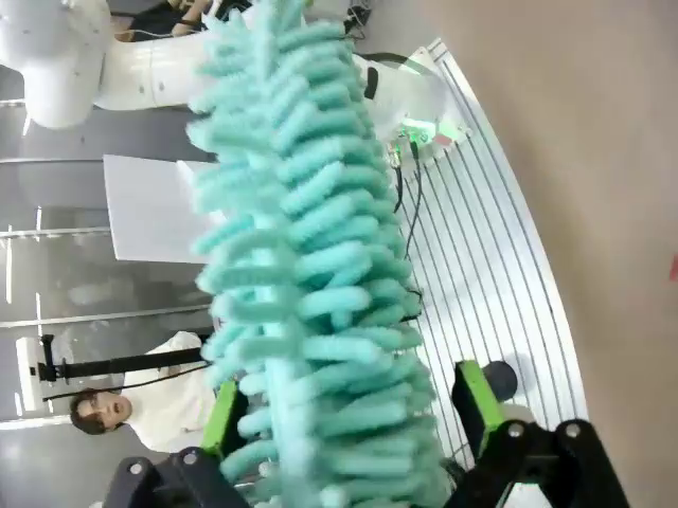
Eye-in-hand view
> distance camera point (56,248)
(in mm)
2143
> Is distance camera to point (158,229) smaller than 360 millimeters?
No.
> What distance is point (451,104) from the camera at? (in mm)
693
> From this vantage point, how far off is point (603,396)? (in mm)
371
> Tell me how far into the scene point (341,222) sits, measured from the camera. (in mm)
115
> From where the camera stands, is point (316,224) or point (611,75) closer?
point (316,224)
